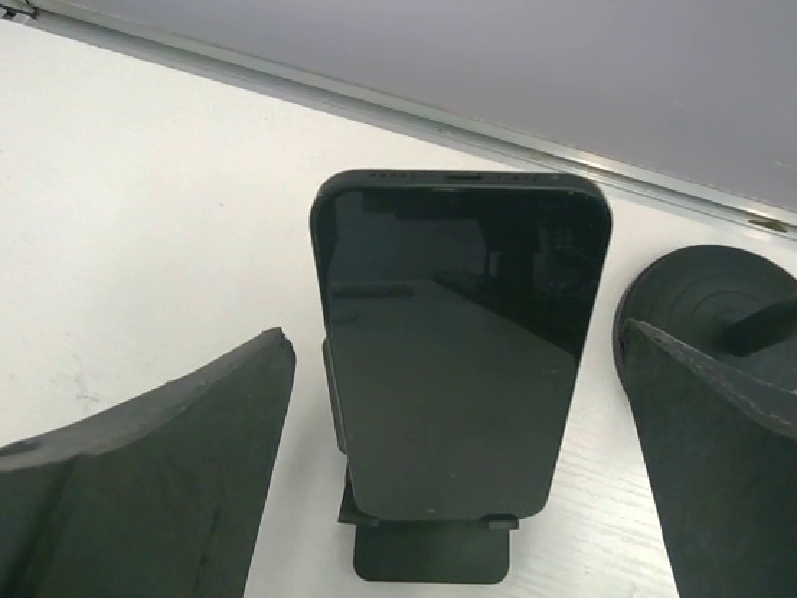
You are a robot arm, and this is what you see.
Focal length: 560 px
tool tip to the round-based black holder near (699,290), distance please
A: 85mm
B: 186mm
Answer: B: 186mm
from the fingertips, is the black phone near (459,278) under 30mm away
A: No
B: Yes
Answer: B: Yes
